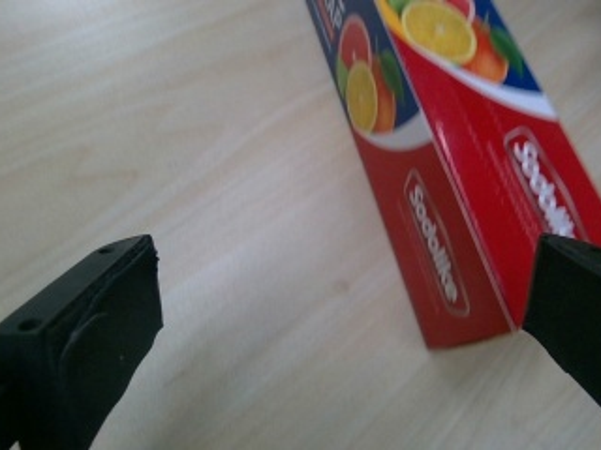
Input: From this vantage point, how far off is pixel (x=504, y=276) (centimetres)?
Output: 11.9cm.
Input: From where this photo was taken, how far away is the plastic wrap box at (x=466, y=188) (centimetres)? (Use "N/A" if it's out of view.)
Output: 12.7cm.
